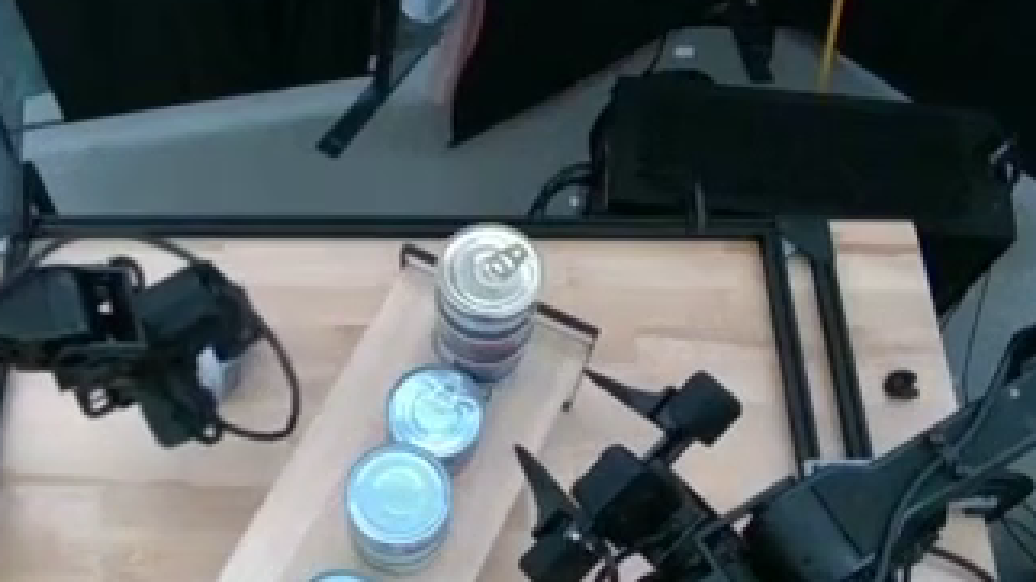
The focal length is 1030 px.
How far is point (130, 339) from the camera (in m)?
0.78
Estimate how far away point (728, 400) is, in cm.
68.8
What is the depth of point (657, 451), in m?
0.70
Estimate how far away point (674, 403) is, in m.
0.69
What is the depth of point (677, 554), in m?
0.67
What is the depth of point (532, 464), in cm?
75.6
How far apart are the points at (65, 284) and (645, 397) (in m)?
0.43
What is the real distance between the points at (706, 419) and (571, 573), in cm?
14.5
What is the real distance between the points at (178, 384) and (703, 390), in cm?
43.5
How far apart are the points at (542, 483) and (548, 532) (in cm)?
4.3
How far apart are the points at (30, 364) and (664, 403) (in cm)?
45.7
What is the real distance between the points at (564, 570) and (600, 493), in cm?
9.3
